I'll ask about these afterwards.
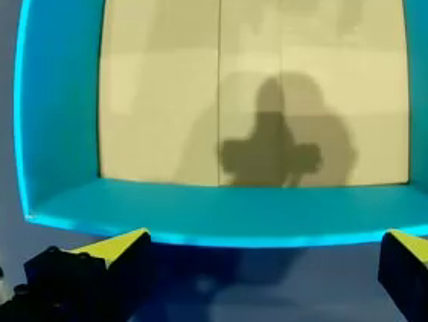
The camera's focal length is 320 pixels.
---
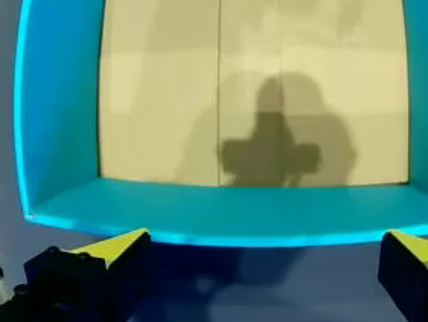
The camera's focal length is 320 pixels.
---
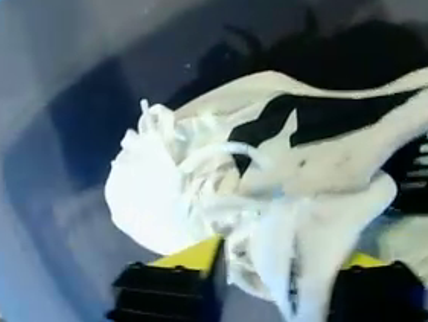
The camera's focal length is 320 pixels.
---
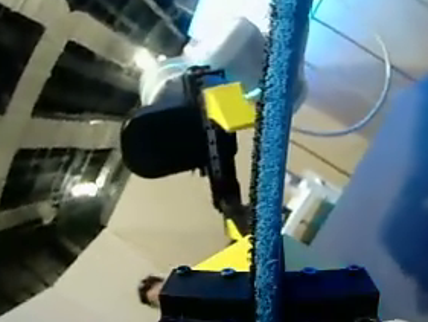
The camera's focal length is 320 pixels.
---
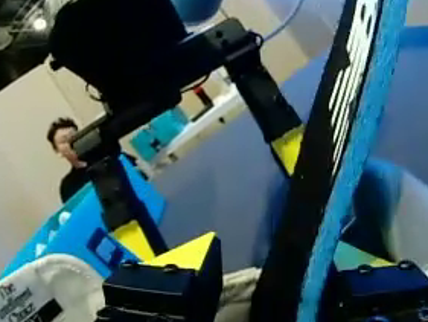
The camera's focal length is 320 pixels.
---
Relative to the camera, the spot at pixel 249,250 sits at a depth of 34.3 cm.
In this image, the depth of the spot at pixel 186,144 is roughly 197.5 cm.
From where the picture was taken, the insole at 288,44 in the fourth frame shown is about 5.7 cm away.
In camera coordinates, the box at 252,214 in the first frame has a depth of 25.9 cm.
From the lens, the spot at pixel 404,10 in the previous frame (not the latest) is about 179.5 cm away.
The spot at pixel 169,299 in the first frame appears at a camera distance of 38.9 cm.
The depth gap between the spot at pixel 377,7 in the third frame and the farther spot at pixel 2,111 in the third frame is 21.1 cm.
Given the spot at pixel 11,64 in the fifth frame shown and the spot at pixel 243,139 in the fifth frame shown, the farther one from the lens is the spot at pixel 11,64 in the fifth frame shown.
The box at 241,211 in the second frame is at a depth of 27.0 cm.
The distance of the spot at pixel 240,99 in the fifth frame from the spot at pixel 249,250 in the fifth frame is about 146.4 cm.
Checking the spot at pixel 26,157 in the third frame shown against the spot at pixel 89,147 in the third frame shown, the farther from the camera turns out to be the spot at pixel 26,157 in the third frame shown.
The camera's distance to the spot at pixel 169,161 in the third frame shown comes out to 15.4 cm.
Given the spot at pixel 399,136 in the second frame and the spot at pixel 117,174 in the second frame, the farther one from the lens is the spot at pixel 117,174 in the second frame.
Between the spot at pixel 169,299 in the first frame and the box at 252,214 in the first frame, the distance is 20.9 cm.
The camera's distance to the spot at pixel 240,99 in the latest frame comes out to 173.8 cm.
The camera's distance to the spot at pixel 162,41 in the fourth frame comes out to 571.8 cm.
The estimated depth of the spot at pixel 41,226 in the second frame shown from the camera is 40.8 cm.
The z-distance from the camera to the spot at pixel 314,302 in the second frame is 36.1 cm.
